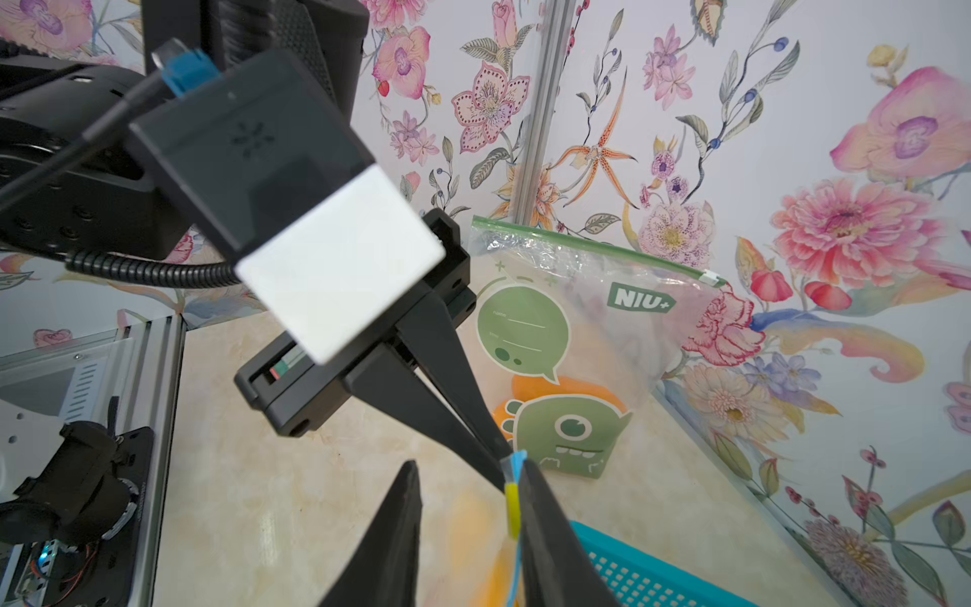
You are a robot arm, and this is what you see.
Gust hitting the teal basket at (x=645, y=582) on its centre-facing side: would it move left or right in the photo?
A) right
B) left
A) right
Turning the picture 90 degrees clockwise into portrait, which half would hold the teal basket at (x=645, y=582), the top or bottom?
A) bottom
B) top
A) bottom
